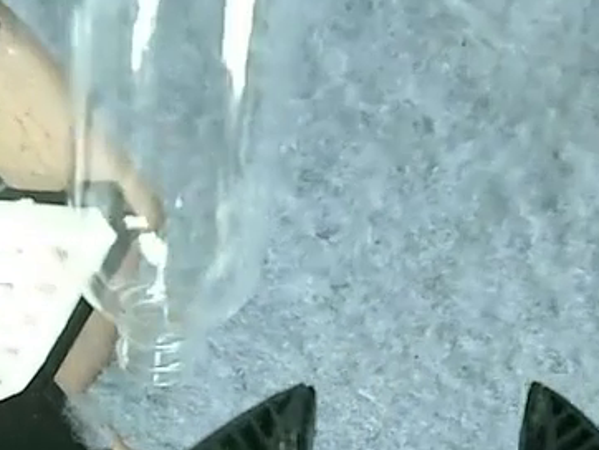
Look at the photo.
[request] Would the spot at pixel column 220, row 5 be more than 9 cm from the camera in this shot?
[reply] yep
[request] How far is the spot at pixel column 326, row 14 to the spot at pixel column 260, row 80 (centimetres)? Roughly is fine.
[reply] 2
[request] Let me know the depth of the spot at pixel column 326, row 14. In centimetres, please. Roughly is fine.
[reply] 16
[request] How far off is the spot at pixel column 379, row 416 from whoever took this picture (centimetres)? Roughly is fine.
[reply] 20
